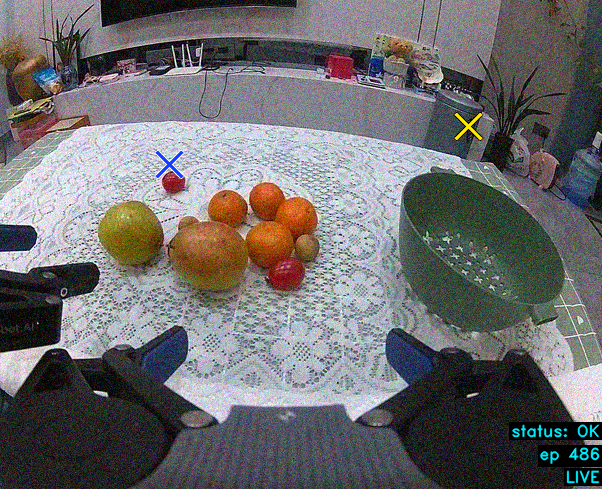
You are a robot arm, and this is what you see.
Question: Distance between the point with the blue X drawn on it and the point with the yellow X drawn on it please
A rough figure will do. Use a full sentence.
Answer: Straight-line distance, the point with the blue X drawn on it to the point with the yellow X drawn on it: 138 cm.

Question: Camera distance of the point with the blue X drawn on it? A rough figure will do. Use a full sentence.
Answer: The scene depth at the point with the blue X drawn on it is 46 cm.

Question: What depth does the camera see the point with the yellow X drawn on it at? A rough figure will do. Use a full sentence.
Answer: The estimated depth of the point with the yellow X drawn on it from the camera is 126 cm.

